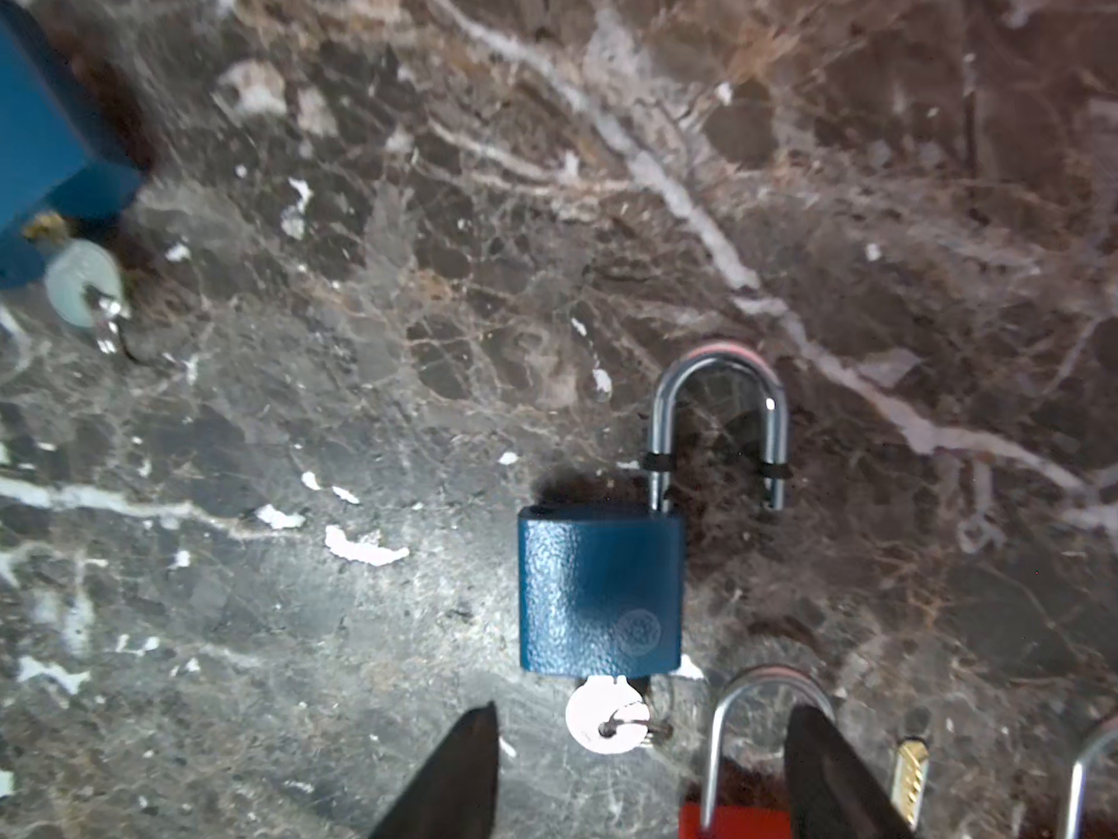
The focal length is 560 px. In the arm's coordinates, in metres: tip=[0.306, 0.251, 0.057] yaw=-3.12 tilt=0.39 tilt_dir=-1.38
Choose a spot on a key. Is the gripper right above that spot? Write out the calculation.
Key: pixel (608, 721)
Spot straight below the gripper: (641, 646)
Error right in the picture ≈ -0.008 m
Error up in the picture ≈ -0.021 m
Picture right, in the arm's axes = (cos(yaw), sin(yaw)) = (cos(-3.12), sin(-3.12)) = (-1.000, -0.022)
Picture up, in the arm's axes = (-sin(yaw), cos(yaw)) = (0.022, -1.000)
Move = error right × picture right + error up × picture up = -0.008 × (-1.000, -0.022) + (-0.021) × (0.022, -1.000) = (0.008, 0.021) m
Target = tip + move = (0.306, 0.251) + (0.008, 0.021) = (0.314, 0.272) m
Length of the move = √(0.008² + 0.021²) = 0.022 m
Lined up (within 0.02 m)? 0.022 ≥ 0.02, so no
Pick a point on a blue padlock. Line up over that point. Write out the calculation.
Blue padlock: pixel (598, 589)
Spot straight below the gripper: (641, 646)
Error right in the picture ≈ -0.010 m
Error up in the picture ≈ 0.012 m
Picture right, in the arm's axes = (cos(yaw), sin(yaw)) = (cos(-3.12), sin(-3.12)) = (-1.000, -0.022)
Picture up, in the arm's axes = (-sin(yaw), cos(yaw)) = (0.022, -1.000)
Move = error right × picture right + error up × picture up = -0.010 × (-1.000, -0.022) + 0.012 × (0.022, -1.000) = (0.010, -0.012) m
Target = tip + move = (0.306, 0.251) + (0.010, -0.012) = (0.316, 0.239) m
Length of the move = √(0.010² + (-0.012)²) = 0.016 m
Already lined up (within 0.02 m)? 0.016 < 0.02, so yes
